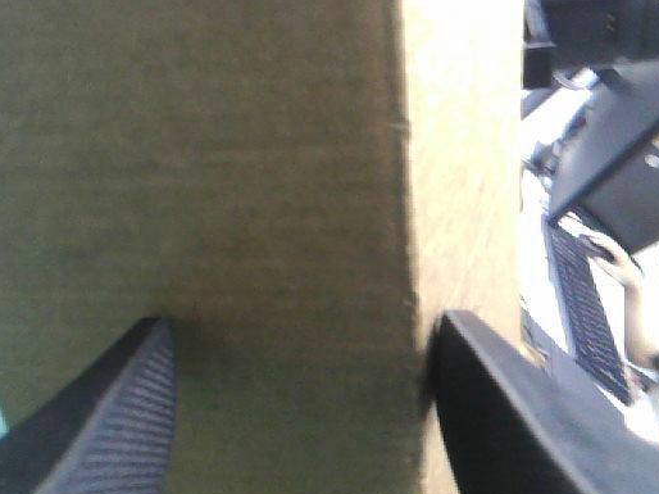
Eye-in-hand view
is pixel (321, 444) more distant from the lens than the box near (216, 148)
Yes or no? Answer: Yes
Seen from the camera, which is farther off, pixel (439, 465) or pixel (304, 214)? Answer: Probably pixel (439, 465).
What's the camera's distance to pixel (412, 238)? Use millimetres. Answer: Somewhere near 99mm.
